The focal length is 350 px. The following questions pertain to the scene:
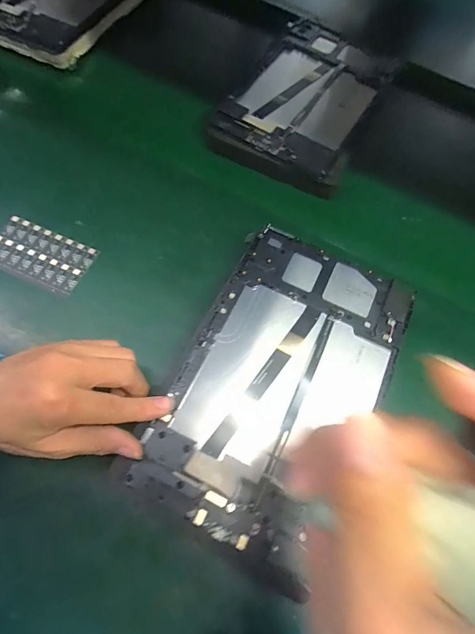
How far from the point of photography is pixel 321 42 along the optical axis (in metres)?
0.45

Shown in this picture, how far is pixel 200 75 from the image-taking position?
24.51 inches

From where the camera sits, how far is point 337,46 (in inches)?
17.50

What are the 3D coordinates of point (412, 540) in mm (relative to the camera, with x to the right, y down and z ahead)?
(48, 61, 94)

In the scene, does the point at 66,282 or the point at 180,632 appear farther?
the point at 66,282

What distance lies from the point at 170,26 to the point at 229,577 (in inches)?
27.64

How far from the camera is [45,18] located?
442 mm

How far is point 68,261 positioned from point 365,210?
0.30 metres

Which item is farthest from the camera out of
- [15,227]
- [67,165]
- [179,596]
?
[67,165]

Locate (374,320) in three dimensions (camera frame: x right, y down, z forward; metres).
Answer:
(0.116, 0.003, 0.292)

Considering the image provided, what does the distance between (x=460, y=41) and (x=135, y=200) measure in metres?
0.86

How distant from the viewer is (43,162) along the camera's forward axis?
0.43 m

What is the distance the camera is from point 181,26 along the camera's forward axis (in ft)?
1.78

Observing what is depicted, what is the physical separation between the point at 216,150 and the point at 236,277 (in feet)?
0.59

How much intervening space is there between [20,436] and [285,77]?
0.46m

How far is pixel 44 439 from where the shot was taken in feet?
0.72

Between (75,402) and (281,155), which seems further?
(281,155)

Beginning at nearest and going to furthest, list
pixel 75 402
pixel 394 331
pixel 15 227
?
pixel 75 402, pixel 394 331, pixel 15 227

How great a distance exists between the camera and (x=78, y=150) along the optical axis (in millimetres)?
430

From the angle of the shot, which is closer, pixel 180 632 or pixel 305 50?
pixel 180 632

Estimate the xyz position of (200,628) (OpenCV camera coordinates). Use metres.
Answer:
(-0.024, 0.201, 0.223)

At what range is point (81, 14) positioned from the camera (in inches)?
17.44

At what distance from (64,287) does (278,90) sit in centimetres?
32.9
